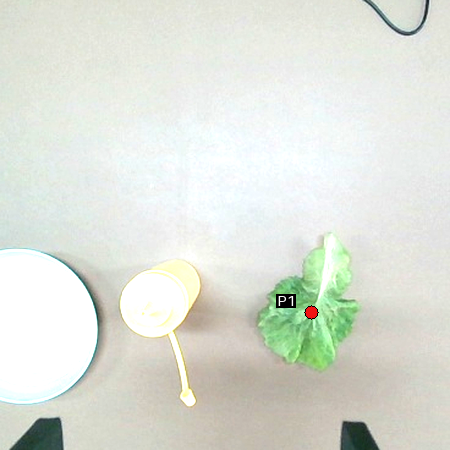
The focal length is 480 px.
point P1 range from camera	59 cm
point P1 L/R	Right
